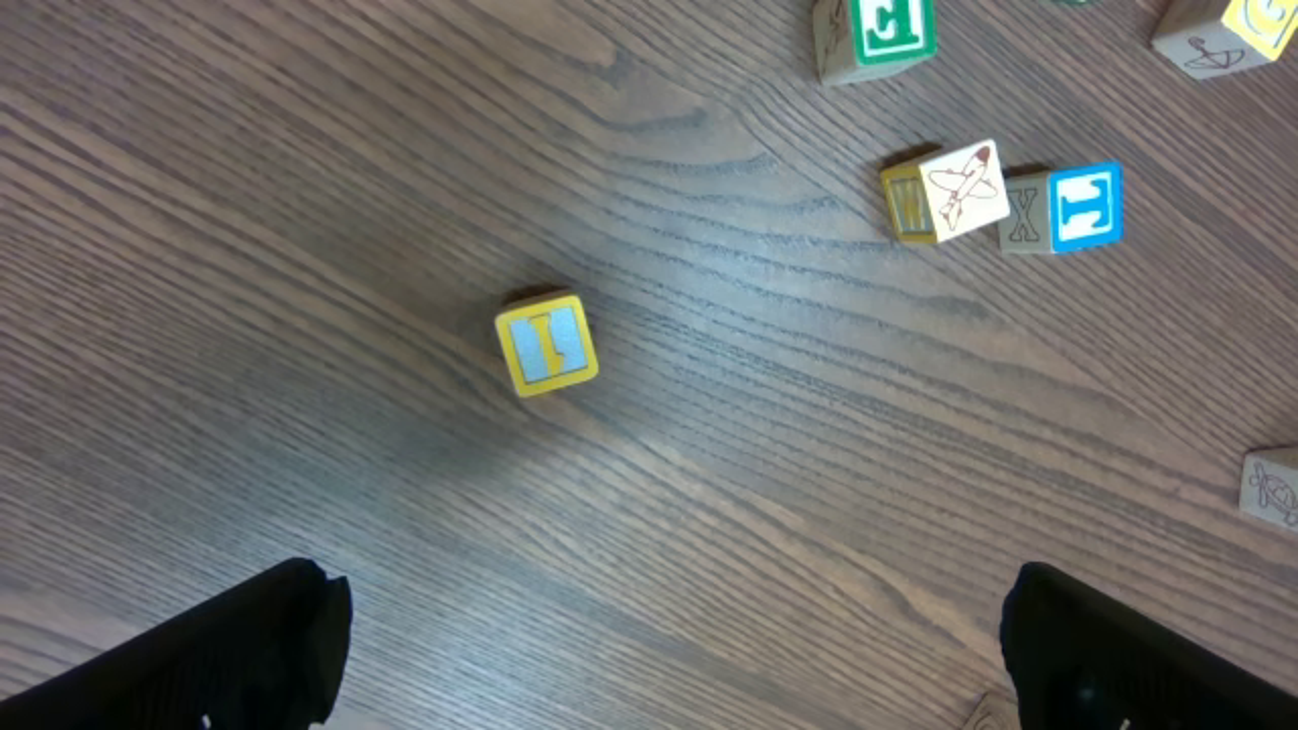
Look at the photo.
Prompt: From which side should air be blown at the yellow cube near (x=944, y=189) to move it away from the photo's middle, left or right?
Response: Left

Prompt: Is it true that the yellow cube near (x=944, y=189) is anywhere but the right half of the image?
Response: No

